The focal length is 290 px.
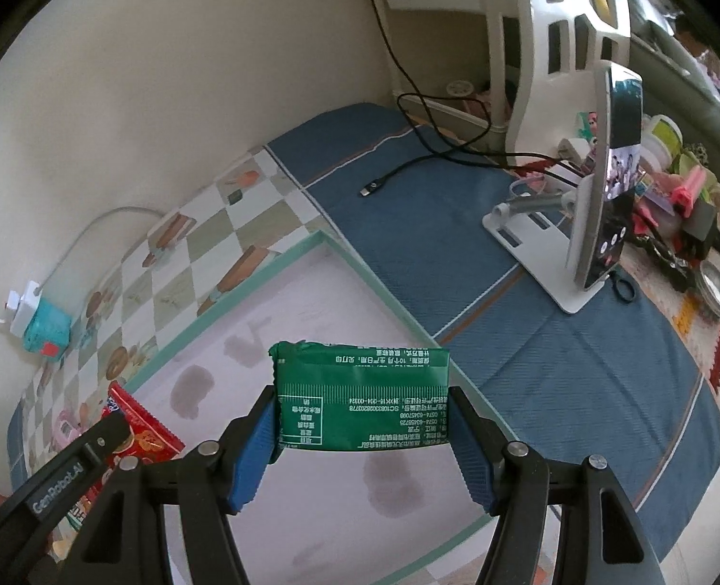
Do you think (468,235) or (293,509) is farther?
(468,235)

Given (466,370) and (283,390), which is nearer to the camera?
(283,390)

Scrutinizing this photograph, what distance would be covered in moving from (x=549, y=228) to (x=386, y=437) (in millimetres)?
230

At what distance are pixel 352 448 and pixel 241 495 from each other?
0.048 metres

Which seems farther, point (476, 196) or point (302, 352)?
point (476, 196)

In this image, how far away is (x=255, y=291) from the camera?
0.765 ft

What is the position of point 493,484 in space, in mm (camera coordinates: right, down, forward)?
(36, 50, 60)

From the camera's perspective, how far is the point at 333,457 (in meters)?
0.167

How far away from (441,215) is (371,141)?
161 mm

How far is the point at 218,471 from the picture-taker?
2.46 inches

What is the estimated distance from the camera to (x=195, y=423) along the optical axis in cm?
19.7

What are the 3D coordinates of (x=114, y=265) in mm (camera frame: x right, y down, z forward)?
(-399, -52, 354)

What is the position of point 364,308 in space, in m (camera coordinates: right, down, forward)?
(0.003, 0.012, 0.219)

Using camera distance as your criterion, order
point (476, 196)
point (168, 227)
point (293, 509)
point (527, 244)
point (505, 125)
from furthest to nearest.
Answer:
point (168, 227), point (505, 125), point (476, 196), point (527, 244), point (293, 509)

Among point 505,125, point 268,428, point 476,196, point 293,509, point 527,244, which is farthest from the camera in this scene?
point 505,125

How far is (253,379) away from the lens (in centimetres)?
20.8

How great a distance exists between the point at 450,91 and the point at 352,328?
47.2cm

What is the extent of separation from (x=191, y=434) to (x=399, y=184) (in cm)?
30.3

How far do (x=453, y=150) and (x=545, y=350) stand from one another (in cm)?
23.8

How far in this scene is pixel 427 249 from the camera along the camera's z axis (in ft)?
0.775

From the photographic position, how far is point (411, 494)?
0.145 m

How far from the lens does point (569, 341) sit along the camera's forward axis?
172 millimetres

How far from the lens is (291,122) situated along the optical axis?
0.407 meters
